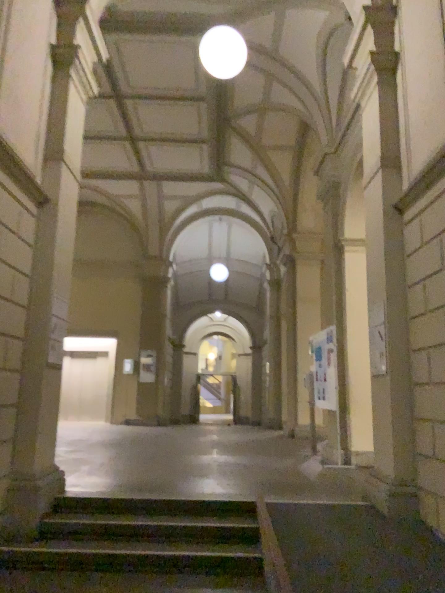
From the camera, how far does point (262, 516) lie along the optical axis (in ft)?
12.6

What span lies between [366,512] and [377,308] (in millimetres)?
1841

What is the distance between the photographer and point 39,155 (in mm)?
4660

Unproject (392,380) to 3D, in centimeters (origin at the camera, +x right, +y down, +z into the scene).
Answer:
(152, 80, 443)

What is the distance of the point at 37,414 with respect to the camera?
4.28 meters

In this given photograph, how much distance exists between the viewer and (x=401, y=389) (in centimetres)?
435

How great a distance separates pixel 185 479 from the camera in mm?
4926

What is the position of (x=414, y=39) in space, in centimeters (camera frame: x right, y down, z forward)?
(165, -214, 422)

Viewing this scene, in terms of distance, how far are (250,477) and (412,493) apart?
5.07ft

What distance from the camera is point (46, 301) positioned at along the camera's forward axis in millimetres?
4453

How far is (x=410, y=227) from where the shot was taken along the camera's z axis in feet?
14.2

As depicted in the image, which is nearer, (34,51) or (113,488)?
(34,51)

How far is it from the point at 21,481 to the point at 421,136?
4454 millimetres

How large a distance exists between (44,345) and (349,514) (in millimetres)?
2935

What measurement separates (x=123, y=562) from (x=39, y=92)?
410 centimetres

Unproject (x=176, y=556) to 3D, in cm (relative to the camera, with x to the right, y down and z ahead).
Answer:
(-35, 205, 382)

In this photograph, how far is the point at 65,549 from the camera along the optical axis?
3.80 metres

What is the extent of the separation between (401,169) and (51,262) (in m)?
3.32

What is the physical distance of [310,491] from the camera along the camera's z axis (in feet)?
14.7
